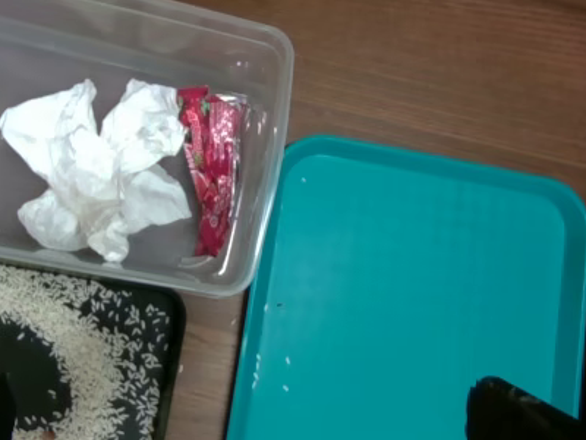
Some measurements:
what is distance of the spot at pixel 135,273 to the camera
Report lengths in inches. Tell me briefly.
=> Estimated at 13.3 inches.
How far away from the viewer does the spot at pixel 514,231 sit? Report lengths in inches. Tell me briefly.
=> That's 18.2 inches.
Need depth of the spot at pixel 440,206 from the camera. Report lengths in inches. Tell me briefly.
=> Close to 17.7 inches.
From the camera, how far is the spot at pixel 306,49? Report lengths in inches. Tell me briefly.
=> Close to 17.4 inches.
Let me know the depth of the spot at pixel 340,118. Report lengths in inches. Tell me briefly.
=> I'd estimate 17.4 inches.
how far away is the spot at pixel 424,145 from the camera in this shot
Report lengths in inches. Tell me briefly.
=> Roughly 17.9 inches.
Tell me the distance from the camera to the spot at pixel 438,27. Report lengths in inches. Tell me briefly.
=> Roughly 18.7 inches.
